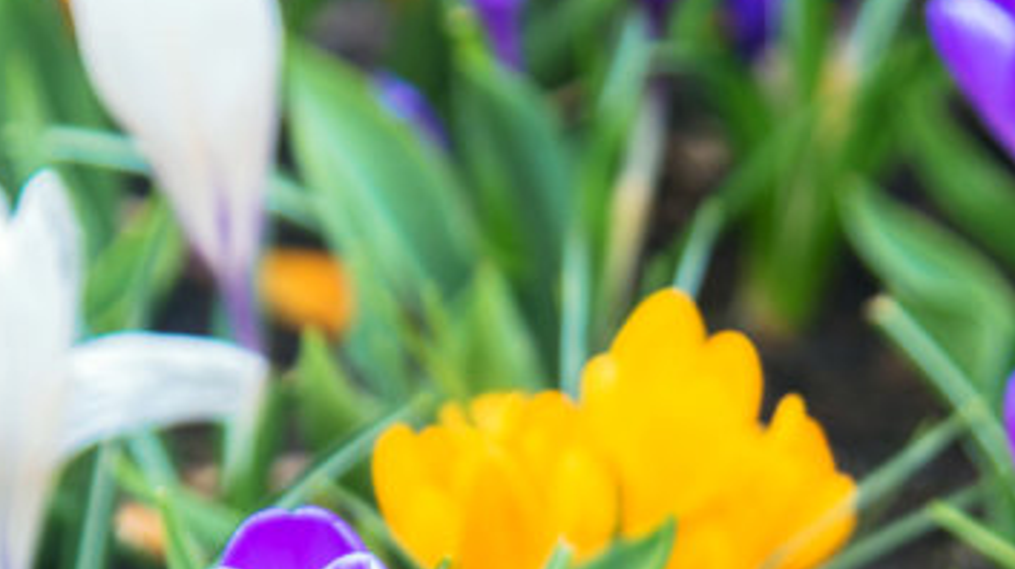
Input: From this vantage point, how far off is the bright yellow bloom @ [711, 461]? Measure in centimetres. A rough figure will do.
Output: 55 centimetres or so.
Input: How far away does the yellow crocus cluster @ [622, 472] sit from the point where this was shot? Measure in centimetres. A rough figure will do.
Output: Its depth is about 55 centimetres.
